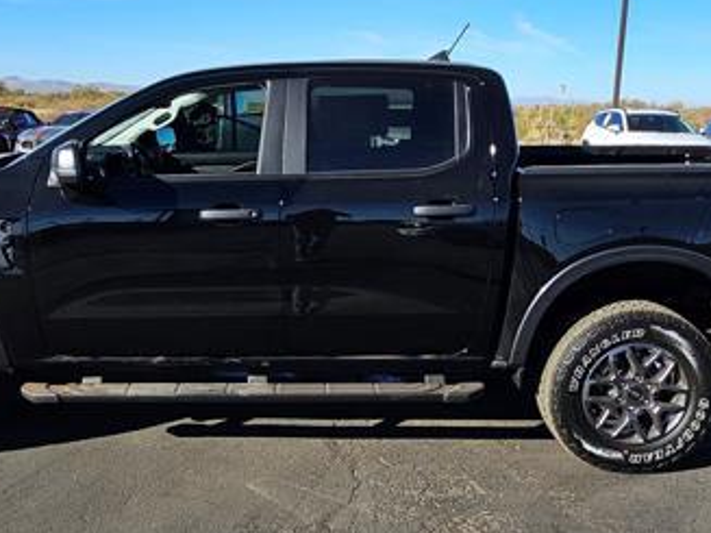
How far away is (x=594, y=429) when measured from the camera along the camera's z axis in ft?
13.0

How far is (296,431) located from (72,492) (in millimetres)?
1180

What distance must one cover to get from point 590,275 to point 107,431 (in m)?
2.57

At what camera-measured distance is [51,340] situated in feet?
12.6

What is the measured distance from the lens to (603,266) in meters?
3.88

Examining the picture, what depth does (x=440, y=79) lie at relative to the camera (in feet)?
13.1

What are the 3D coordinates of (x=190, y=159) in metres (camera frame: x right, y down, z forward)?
(-0.88, -0.57, 4.32)

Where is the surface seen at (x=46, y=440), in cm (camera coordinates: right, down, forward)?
(-158, 89, 417)

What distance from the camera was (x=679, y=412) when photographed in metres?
3.99

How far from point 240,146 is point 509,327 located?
159cm

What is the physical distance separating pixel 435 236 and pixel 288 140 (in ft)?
2.71

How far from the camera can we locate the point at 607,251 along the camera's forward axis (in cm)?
387

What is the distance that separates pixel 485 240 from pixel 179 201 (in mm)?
1423

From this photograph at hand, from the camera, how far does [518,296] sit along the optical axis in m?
3.90

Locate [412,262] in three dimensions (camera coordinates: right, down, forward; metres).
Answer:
(0.26, -0.02, 3.82)

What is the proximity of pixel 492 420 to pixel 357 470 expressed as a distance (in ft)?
3.20

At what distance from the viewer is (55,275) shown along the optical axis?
374 centimetres

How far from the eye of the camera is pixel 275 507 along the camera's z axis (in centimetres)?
354
